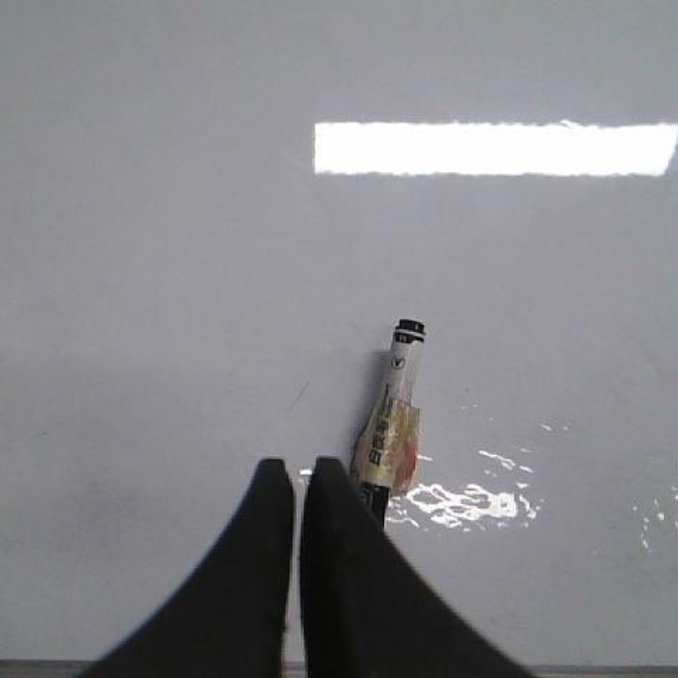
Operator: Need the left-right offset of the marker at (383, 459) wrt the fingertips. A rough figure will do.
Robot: Right: 4 centimeters.
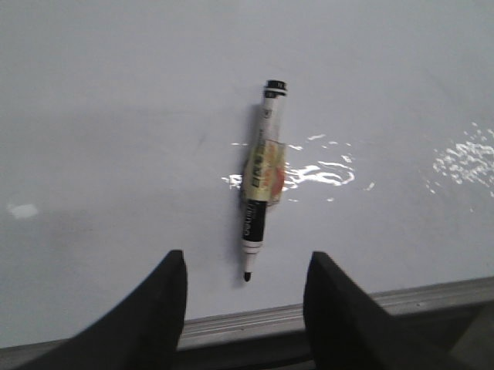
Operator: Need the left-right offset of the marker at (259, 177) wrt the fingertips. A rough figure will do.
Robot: Right: 1 centimeter.
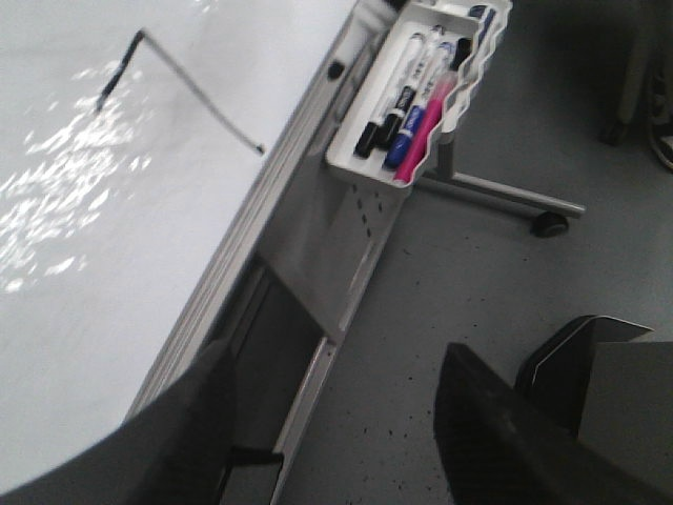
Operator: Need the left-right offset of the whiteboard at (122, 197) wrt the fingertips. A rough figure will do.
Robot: Left: 10 centimeters.
